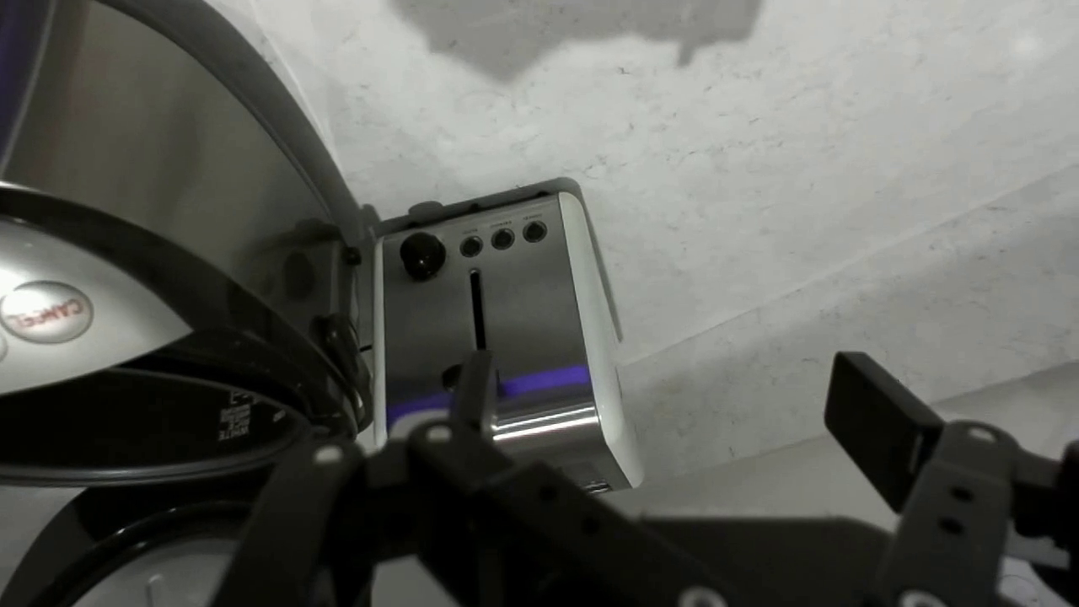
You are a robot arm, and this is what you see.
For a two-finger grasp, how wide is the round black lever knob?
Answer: Approx. 31 millimetres
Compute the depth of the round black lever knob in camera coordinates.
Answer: Approx. 411 millimetres
